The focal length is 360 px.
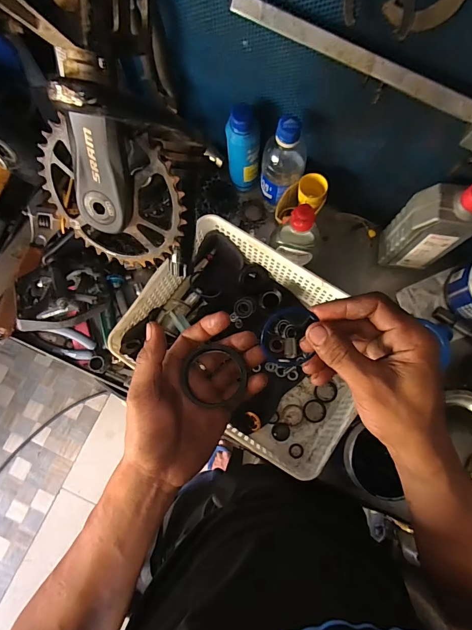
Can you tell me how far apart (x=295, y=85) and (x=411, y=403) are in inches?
16.44

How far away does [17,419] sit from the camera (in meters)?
1.354

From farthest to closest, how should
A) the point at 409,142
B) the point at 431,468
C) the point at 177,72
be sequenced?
the point at 177,72 > the point at 409,142 > the point at 431,468

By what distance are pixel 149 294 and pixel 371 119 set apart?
36.7cm

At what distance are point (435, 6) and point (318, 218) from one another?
1.001 ft

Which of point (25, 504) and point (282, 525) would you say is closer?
point (282, 525)

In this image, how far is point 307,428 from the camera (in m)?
0.530

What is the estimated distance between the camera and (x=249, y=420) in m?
0.523

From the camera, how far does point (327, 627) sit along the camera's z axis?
21.2 centimetres

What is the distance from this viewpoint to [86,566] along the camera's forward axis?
0.298 metres

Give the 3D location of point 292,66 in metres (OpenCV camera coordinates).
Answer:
(0.069, -0.293, 0.462)

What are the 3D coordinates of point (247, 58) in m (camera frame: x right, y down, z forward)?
(0.015, -0.305, 0.470)

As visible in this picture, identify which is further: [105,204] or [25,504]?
[25,504]

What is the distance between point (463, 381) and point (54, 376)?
1.344 m

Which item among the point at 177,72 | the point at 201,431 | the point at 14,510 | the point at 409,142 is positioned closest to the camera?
the point at 201,431

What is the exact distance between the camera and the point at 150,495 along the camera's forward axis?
0.300 m

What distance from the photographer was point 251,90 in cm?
50.4

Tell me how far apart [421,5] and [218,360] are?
362 millimetres

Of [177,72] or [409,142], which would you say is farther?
[177,72]

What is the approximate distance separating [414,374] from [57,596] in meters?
0.346

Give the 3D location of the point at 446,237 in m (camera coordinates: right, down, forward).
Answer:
(0.287, -0.102, 0.498)

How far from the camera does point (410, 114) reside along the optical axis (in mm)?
454

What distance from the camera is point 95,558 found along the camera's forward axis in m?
0.299
